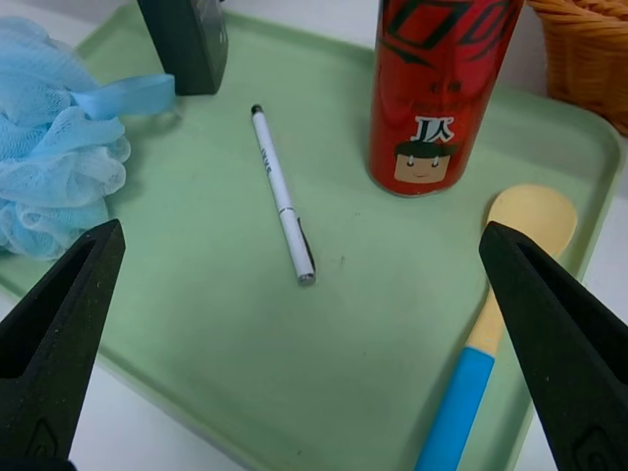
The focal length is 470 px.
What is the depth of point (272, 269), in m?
0.263
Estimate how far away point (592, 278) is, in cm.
24.3
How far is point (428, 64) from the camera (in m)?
0.195
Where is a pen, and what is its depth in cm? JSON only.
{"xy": [299, 249], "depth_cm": 25.7}
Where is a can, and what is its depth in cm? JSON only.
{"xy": [443, 32], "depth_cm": 18.1}
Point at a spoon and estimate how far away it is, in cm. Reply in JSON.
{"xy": [530, 208], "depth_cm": 24.9}
